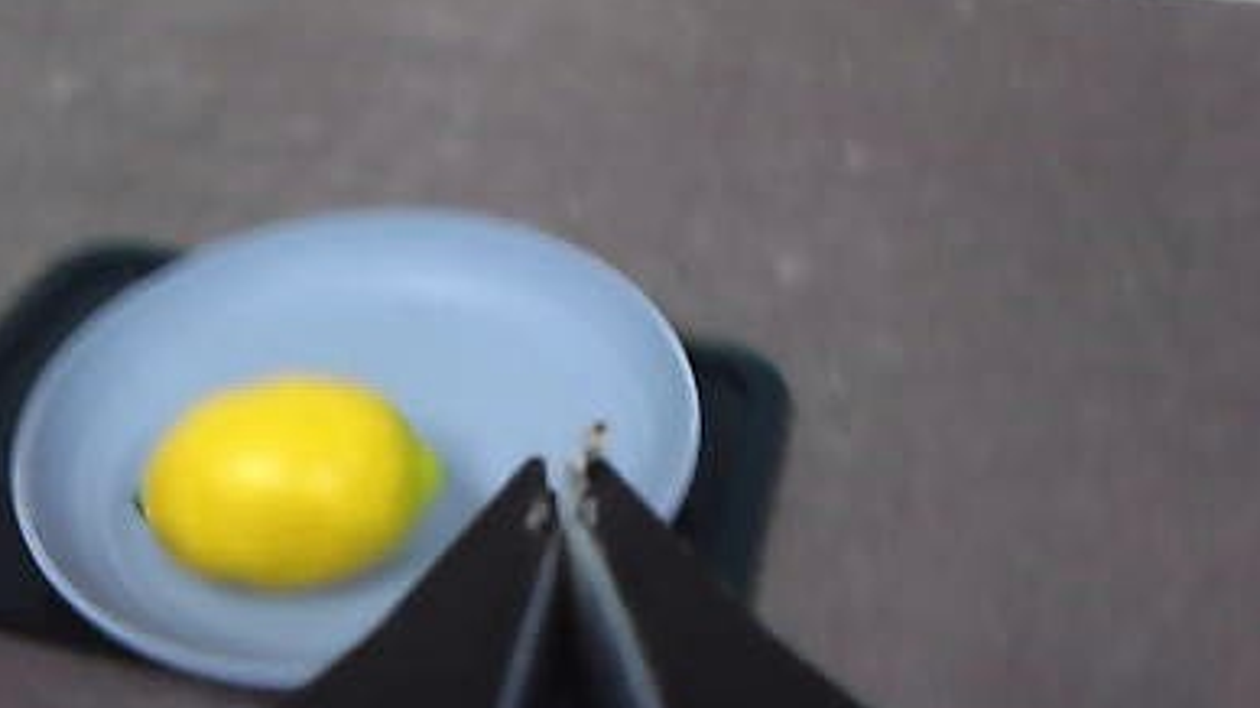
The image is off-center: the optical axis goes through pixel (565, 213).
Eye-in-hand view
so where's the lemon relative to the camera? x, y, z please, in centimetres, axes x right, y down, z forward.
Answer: (-7.2, 7.0, 38.6)
